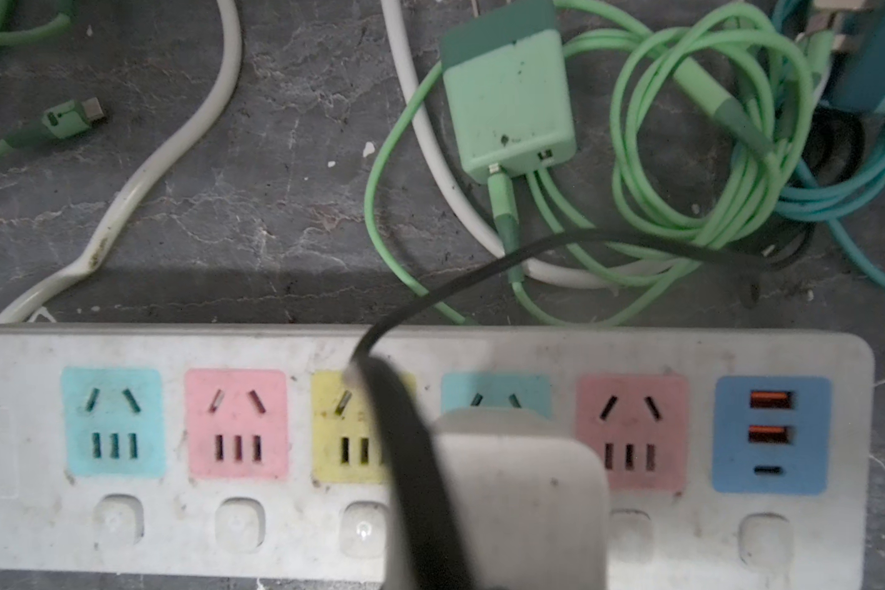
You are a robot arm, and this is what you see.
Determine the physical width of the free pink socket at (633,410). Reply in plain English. A gripper closing on the free pink socket at (633,410) needs an opening of about 1.3 in.
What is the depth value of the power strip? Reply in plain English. Measured from the camera, the power strip is 5.4 in away.
